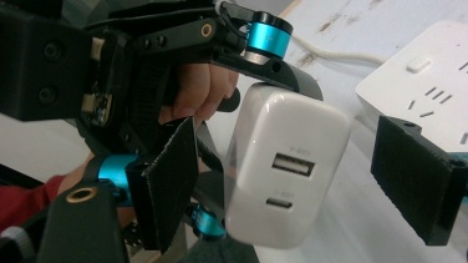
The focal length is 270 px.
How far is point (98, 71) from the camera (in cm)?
13.6
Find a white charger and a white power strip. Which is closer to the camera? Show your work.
White charger: at (291, 130), depth ≈ 7.7 cm
White power strip: at (449, 85), depth ≈ 17.2 cm
Comparison: 7.7 < 17.2
Answer: white charger
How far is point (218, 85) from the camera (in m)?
0.178
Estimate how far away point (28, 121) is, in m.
0.119
